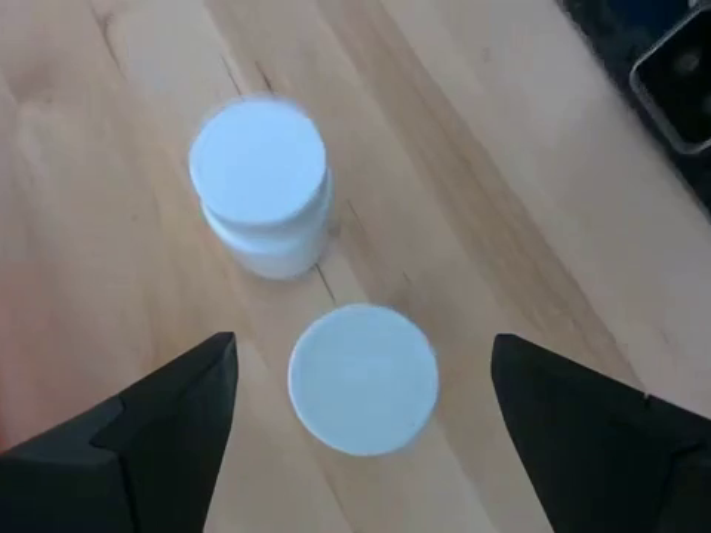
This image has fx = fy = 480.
distance from camera to pixel (710,77)? Reply in plain English. It's roughly 18.1cm from the lens.
What's the distance from my viewpoint to pixel (591,298)? Reply in plain English. Its depth is about 18.6cm.
Calculate the distance from pixel (145,234) to pixel (710,77). Reply in plain English. My estimate is 21.6cm.
From the camera, how far is pixel (430,107)? Reply in plain English. 19.6cm.
